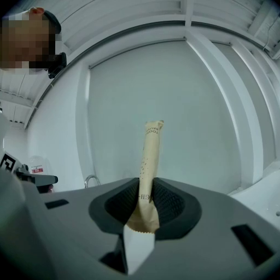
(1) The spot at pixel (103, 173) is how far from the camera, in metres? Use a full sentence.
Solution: The range from the camera to the spot at pixel (103, 173) is 0.813 m.
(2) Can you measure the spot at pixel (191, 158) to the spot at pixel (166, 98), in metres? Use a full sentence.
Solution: The estimated distance from the spot at pixel (166, 98) to the spot at pixel (191, 158) is 0.588 m.
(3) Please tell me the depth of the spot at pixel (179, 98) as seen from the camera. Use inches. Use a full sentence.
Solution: Relative to the camera, the spot at pixel (179, 98) sits at a depth of 26.2 in.
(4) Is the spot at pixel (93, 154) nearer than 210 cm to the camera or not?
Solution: Yep.
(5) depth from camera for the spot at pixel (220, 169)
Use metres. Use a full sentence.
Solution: The distance between the lens and the spot at pixel (220, 169) is 0.537 m.
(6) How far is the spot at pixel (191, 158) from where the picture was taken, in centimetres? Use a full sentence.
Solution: In this image, the depth of the spot at pixel (191, 158) is roughly 61.5 cm.
